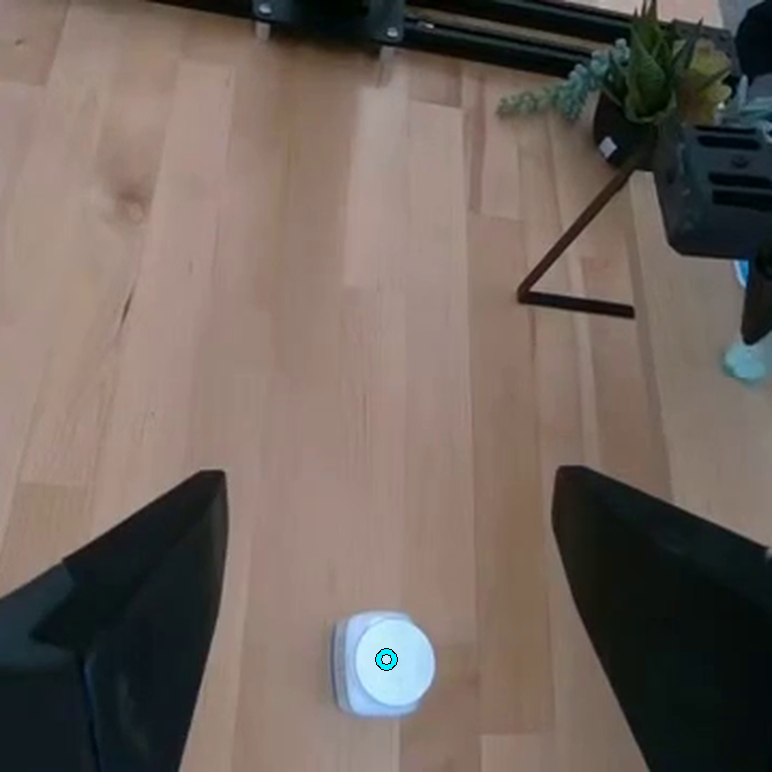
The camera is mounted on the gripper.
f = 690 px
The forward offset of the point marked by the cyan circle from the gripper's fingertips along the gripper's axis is 16 cm.
